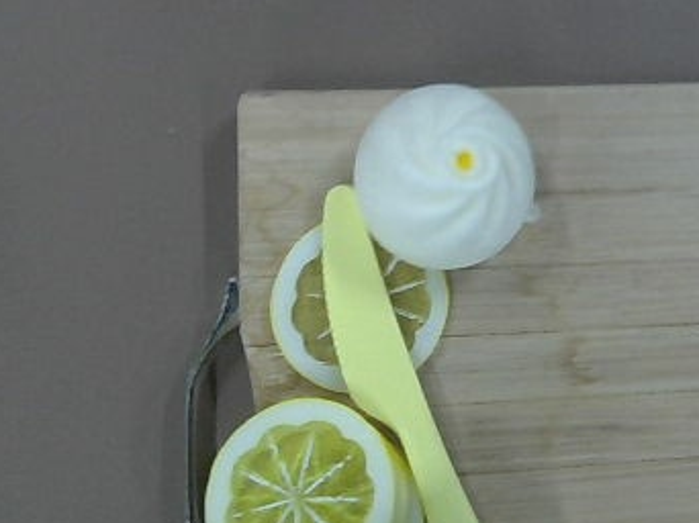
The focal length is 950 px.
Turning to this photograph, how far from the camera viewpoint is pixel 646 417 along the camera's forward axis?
32.6 centimetres

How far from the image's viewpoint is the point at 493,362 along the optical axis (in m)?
0.323

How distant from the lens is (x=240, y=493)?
0.975ft

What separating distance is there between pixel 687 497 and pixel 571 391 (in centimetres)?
5.4

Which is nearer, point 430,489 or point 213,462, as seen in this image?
point 430,489

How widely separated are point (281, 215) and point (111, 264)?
0.061m

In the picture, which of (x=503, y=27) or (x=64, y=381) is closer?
(x=64, y=381)

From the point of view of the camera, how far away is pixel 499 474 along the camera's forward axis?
32.1 centimetres

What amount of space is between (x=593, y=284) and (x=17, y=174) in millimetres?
202

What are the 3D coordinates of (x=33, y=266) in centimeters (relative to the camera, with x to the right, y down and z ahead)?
(-10.6, 0.1, 33.1)

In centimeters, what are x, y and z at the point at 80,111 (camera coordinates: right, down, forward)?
(-9.4, -5.3, 33.7)

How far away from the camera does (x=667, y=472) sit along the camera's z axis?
1.065ft

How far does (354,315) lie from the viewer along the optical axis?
0.312 m

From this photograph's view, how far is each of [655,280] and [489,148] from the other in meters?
0.086

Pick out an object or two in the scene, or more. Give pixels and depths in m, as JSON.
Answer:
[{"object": "white bun", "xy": [444, 178], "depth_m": 0.287}, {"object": "yellow knife", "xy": [403, 401], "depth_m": 0.310}]

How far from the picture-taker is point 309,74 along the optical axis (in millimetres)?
343

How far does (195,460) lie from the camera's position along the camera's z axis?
32.8cm
